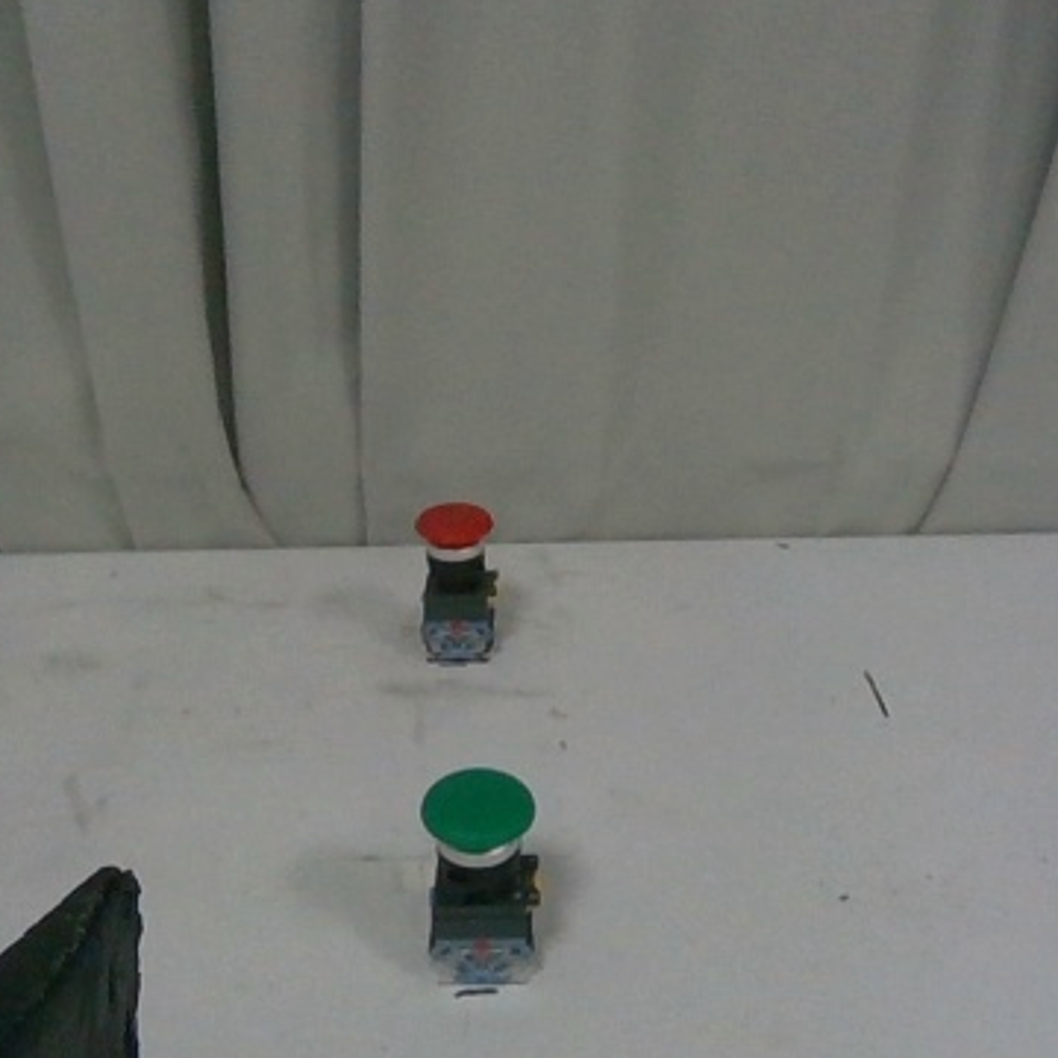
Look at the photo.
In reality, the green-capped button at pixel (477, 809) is 3.6 centimetres wide.
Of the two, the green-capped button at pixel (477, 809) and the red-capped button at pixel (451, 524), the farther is the red-capped button.
